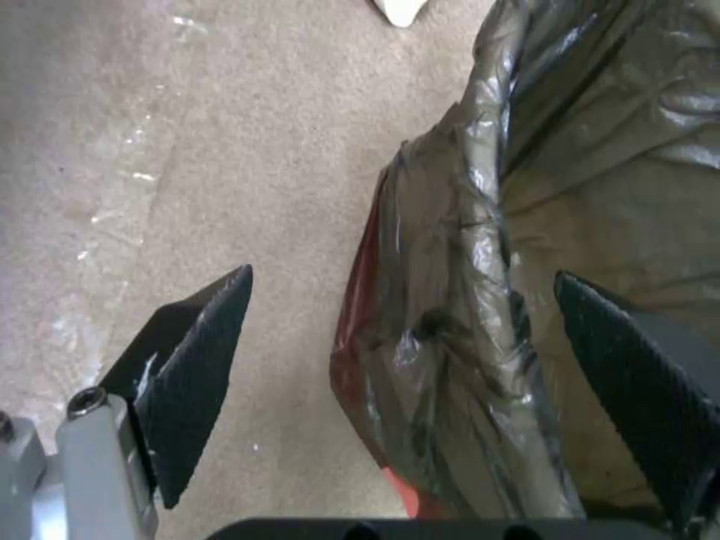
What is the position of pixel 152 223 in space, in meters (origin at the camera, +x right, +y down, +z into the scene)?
(-0.179, -0.033, 0.322)

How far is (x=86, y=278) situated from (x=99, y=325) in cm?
3.2

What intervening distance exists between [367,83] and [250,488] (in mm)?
337

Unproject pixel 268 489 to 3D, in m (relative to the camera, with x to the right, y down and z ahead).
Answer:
(-0.075, 0.136, 0.311)

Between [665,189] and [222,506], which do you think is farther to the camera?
[222,506]

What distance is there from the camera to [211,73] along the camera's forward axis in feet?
1.200

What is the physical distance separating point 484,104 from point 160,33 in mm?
354

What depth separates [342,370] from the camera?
0.219 metres

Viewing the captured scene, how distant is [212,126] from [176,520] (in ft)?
0.857

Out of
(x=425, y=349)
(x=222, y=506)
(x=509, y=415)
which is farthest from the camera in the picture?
(x=222, y=506)

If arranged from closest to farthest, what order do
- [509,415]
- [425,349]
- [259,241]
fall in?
[509,415] → [425,349] → [259,241]

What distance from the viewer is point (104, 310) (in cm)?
29.8

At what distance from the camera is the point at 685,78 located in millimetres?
211

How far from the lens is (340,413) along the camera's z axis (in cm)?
34.3

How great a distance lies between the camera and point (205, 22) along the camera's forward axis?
0.374 metres

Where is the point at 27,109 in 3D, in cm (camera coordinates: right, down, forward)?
(-27.7, -10.4, 30.8)

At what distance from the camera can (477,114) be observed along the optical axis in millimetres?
128

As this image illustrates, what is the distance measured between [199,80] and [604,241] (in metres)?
0.373

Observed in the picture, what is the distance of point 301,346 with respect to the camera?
343 mm

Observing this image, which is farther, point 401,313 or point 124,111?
point 124,111

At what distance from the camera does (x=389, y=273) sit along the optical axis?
0.205 metres

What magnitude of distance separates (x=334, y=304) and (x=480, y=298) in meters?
0.252

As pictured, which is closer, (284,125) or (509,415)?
(509,415)
